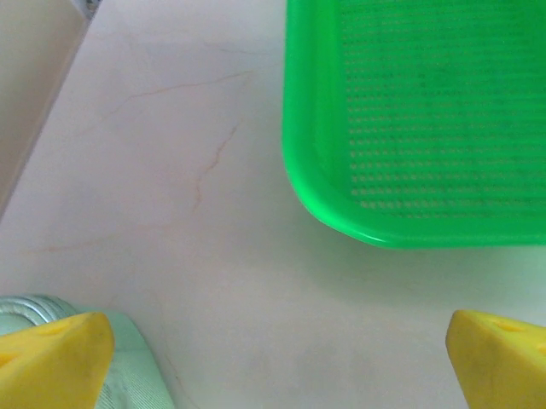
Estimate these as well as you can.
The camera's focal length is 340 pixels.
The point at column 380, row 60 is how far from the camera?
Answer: I'd estimate 0.322 metres.
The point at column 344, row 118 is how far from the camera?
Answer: I'd estimate 0.296 metres.
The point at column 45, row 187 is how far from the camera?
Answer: I'd estimate 0.312 metres.
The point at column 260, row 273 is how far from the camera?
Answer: I'd estimate 0.254 metres.
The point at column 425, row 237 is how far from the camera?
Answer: I'd estimate 0.155 metres.
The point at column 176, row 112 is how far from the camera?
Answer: I'd estimate 0.331 metres.
